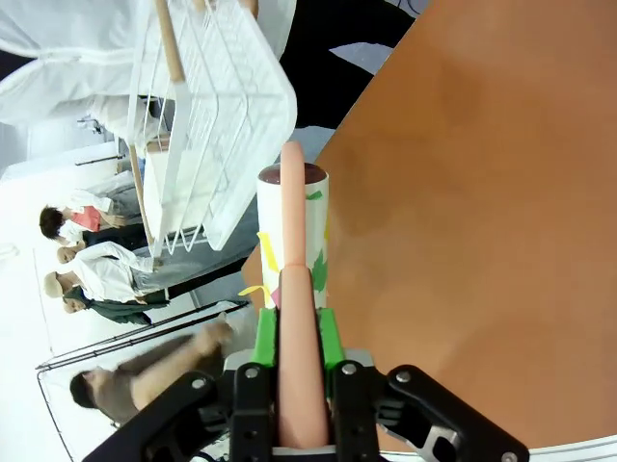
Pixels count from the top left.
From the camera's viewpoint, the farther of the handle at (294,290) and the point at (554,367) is the point at (554,367).
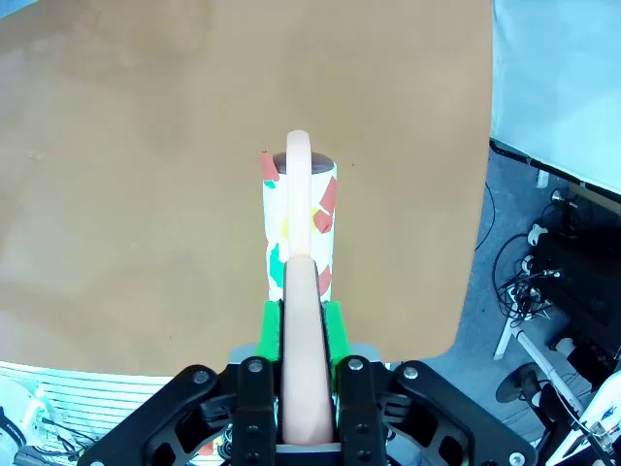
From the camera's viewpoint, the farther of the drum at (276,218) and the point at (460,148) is the point at (460,148).
